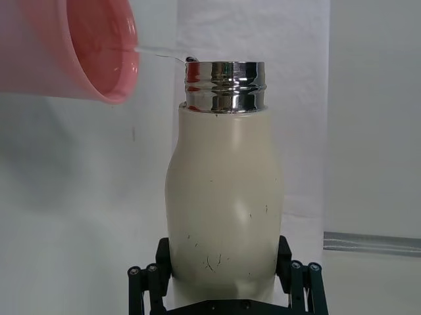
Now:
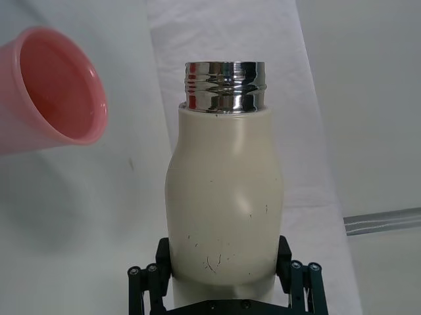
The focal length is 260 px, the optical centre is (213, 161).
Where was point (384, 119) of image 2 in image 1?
[382, 147]
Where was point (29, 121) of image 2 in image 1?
[61, 62]
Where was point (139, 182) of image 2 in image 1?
[137, 154]
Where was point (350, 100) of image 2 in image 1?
[355, 121]
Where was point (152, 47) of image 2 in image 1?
[176, 18]
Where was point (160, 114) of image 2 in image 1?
[170, 90]
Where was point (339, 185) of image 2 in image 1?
[324, 200]
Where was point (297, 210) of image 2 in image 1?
[282, 215]
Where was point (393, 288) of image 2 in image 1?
[349, 306]
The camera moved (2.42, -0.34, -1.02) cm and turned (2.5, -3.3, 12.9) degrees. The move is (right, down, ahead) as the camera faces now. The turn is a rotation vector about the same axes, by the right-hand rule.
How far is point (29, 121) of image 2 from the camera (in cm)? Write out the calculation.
Same point in image 1: (61, 62)
Lens distortion: small
With the camera's turn undone = (61, 62) rotated by (-2.5, 3.3, -12.9) degrees = (66, 111)
Disparity in x = 66 - 29 = 37 px
Pixels from centre = 66 - 213 = -147 px
Depth = (focal length × move right - pixels from centre × move ahead) / disparity = (260 × 2.42 - (-147) × (-1.02)) / 37 = (629.2 - 149.94) / 37 = 479.26 / 37 = 13.0 cm
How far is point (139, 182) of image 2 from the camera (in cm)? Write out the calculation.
Same point in image 1: (137, 154)
Lens distortion: small
With the camera's turn undone = (137, 154) rotated by (-2.5, 3.3, -12.9) degrees = (154, 181)
Disparity in x = 154 - 139 = 15 px
Pixels from centre = 154 - 213 = -59 px
Depth = (focal length × move right - pixels from centre × move ahead) / disparity = (260 × 2.42 - (-59) × (-1.02)) / 15 = (629.2 - 60.18) / 15 = 569.02 / 15 = 37.9 cm
